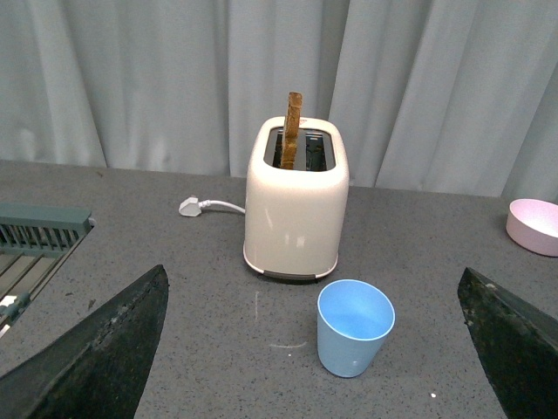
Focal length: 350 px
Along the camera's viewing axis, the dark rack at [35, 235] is 59.9cm out.
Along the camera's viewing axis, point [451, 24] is 53.9cm out.
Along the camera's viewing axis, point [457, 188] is 71.5cm out.
